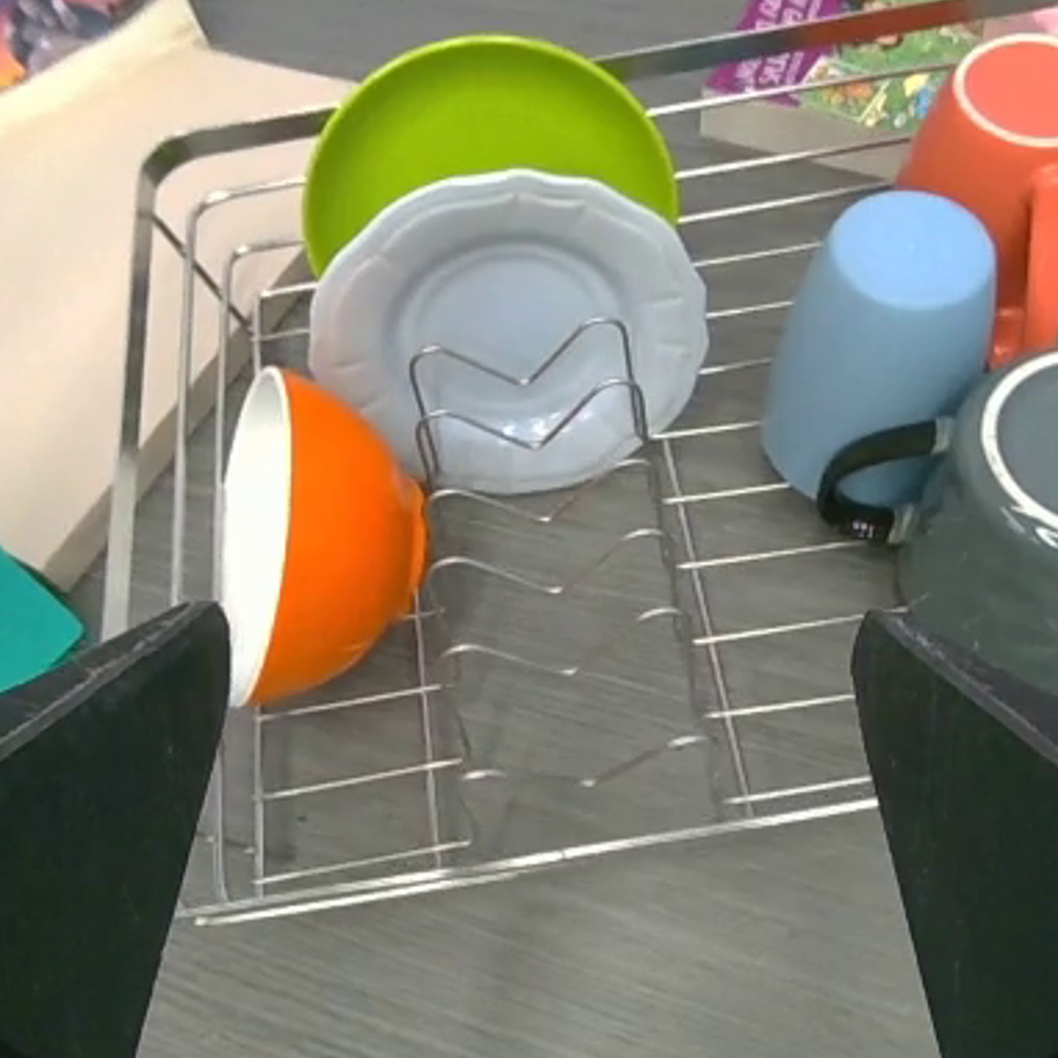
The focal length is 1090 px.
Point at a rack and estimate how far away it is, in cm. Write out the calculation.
Location: (610, 674)
Edge pixels: (689, 41), (833, 814)
Size in pixels = √((833 − 689)² + (814 − 41)²) = 786 px
Physical size ≈ 30.3 cm
Distance = focal length × physical size ÷ size in pixels = 1090 × 30.3 ÷ 786 = 42.0 cm
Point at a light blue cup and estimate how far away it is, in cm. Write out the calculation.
Location: (893, 314)
Edge pixels: (844, 447), (943, 200)
Size in pixels = √((943 − 844)² + (447 − 200)²) = 266 px
Physical size ≈ 8.7 cm
Distance = focal length × physical size ÷ size in pixels = 1090 × 8.7 ÷ 266 = 35.7 cm
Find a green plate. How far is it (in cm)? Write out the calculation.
Location: (455, 106)
Edge pixels: (311, 167), (648, 117)
Size in pixels = √((648 − 311)² + (167 − 117)²) = 341 px
Physical size ≈ 12.7 cm
Distance = focal length × physical size ÷ size in pixels = 1090 × 12.7 ÷ 341 = 40.6 cm
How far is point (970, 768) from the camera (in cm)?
10.7
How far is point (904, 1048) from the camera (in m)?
0.349
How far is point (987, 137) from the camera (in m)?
0.365
